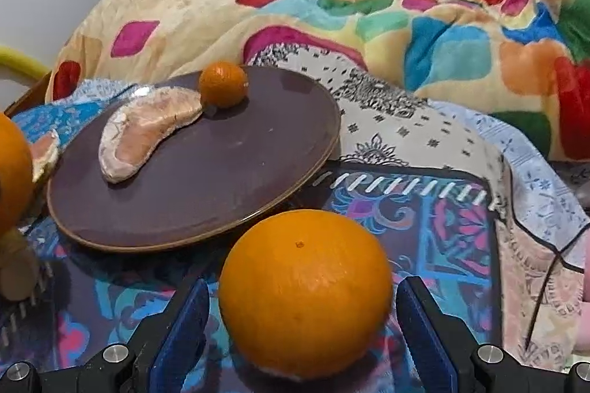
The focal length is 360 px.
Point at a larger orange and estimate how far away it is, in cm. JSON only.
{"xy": [305, 288], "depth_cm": 10.0}
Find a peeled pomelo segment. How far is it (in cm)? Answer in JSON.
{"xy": [132, 132], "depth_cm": 21.7}
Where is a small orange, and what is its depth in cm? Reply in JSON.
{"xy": [222, 80], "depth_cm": 24.0}
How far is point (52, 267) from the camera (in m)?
0.167
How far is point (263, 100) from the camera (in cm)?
25.3
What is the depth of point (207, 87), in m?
0.242
